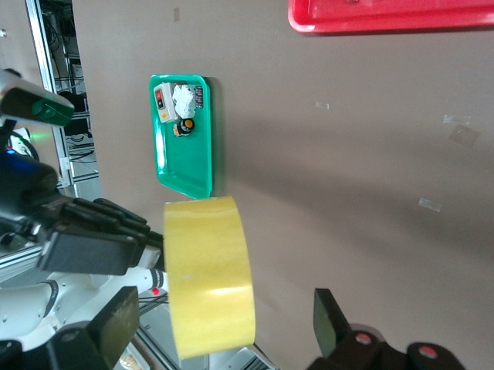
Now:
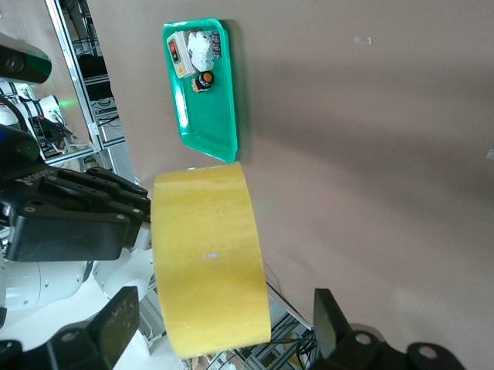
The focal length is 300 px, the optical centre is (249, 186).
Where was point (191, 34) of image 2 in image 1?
[176, 86]
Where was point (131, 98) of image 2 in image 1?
[111, 136]
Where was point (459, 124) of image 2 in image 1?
[397, 177]
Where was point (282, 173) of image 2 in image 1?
[253, 213]
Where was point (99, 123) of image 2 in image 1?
[69, 158]
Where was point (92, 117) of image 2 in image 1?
[65, 152]
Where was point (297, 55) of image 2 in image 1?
[269, 112]
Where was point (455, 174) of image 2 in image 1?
[397, 218]
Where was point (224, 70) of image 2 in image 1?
[204, 119]
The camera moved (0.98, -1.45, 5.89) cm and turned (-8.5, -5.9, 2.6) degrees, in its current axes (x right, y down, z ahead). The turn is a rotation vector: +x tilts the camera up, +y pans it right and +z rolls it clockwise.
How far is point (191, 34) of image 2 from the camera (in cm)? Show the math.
Match in image 1: (176, 86)
Lens distortion: small
Corrected for the turn = (176, 86) rotated by (8.5, 5.9, -2.6) degrees = (199, 39)
Shift in x = 199 - 191 = 8 px, too small to triangulate
Estimated depth ≈ 68.1 cm
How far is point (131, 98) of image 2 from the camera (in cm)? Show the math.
Match in image 1: (111, 136)
Lens distortion: small
Corrected for the turn = (111, 136) rotated by (8.5, 5.9, -2.6) degrees = (140, 98)
Shift in x = 140 - 131 = 9 px, too small to triangulate
Estimated depth ≈ 118.3 cm
